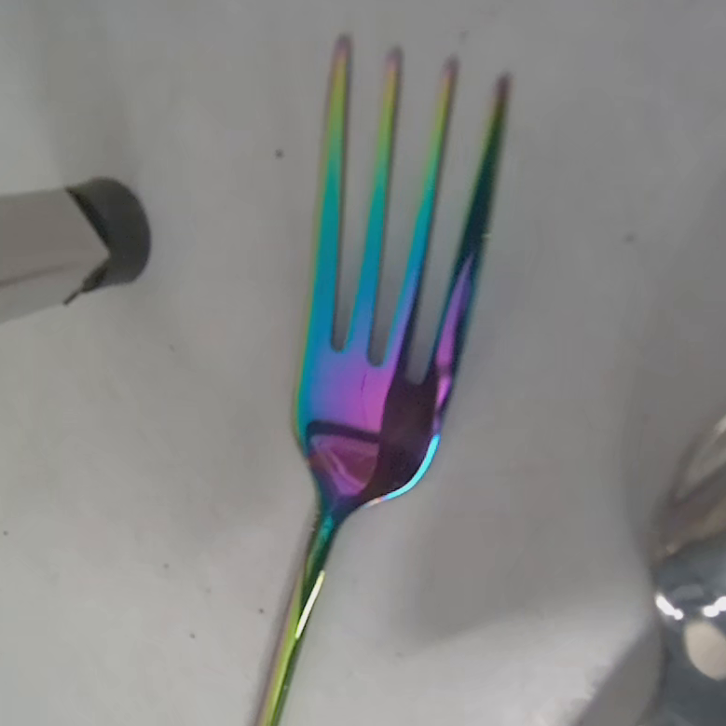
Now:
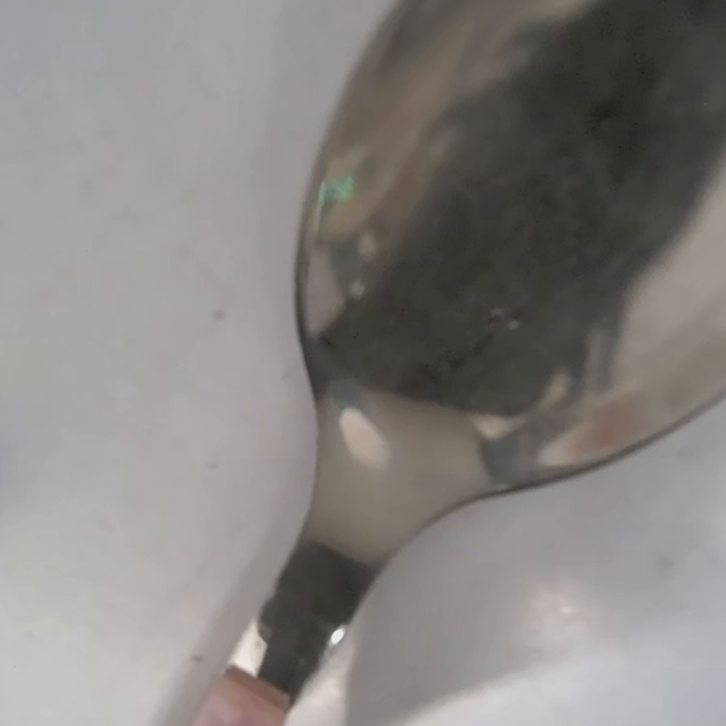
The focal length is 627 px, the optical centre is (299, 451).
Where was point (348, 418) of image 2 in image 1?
moved
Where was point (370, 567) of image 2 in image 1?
moved
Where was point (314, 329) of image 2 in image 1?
moved
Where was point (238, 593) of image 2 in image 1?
moved
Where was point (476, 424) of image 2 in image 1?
moved
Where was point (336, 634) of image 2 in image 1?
moved
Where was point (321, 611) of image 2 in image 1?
moved
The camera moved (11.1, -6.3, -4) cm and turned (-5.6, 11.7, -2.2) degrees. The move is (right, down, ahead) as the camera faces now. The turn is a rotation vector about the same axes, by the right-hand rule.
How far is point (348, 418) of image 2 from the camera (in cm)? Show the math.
Match in image 1: it moved, so can't triangulate
Depth ≈ 7.4 cm
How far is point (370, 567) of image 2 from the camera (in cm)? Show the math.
Match in image 1: it moved, so can't triangulate
Depth ≈ 8.4 cm
